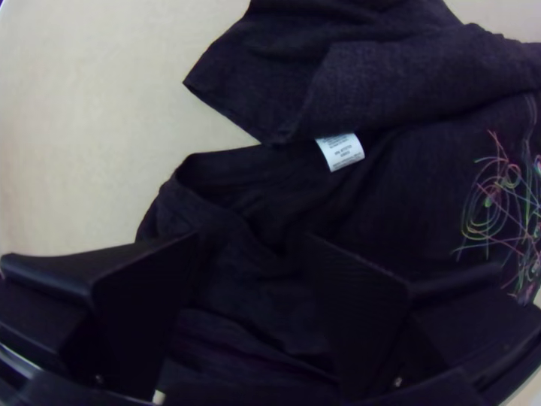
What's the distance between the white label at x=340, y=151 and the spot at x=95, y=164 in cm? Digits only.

17.8

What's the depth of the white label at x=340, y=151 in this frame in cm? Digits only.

11.3

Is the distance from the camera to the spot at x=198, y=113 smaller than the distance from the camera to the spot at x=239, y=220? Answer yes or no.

No.

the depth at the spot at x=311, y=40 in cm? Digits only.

10.9

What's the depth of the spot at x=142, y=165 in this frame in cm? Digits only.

16.1

